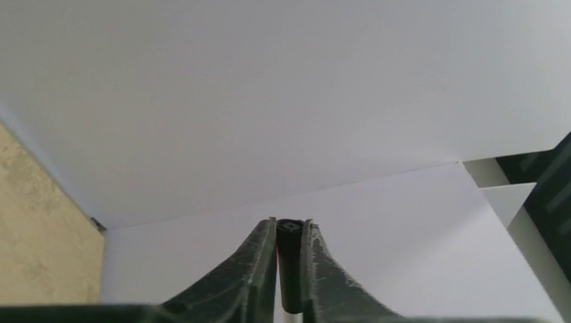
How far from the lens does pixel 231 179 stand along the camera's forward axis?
2.897 ft

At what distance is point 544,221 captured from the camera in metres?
2.75

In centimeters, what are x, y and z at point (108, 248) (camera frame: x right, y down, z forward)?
(-41.0, 20.2, 93.2)

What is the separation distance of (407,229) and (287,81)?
1.524 feet

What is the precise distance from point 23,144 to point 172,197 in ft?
0.99

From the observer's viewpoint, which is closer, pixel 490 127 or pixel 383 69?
pixel 383 69

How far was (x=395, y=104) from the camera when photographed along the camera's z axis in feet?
2.55

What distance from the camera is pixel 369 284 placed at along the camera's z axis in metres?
0.84

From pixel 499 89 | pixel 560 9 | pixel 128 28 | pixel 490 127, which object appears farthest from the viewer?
pixel 490 127

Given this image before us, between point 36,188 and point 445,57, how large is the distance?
74.9cm

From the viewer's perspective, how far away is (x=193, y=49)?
0.61 m

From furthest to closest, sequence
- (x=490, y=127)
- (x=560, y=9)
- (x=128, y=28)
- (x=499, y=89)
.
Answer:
(x=490, y=127) > (x=499, y=89) > (x=560, y=9) > (x=128, y=28)

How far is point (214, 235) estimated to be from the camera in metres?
0.94

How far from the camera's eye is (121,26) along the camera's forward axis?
22.27 inches

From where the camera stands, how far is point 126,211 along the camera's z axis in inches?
35.76

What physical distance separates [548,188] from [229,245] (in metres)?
2.63

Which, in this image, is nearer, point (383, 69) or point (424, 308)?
point (383, 69)

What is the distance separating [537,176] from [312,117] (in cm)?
246.0

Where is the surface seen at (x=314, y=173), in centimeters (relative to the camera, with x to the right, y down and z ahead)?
(6.8, 2.8, 91.4)

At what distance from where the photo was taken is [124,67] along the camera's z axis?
61.7 cm

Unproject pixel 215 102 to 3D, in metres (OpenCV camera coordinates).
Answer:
(-0.121, -0.104, 0.699)

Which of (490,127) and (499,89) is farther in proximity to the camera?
(490,127)

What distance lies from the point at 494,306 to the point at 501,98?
1.443 feet
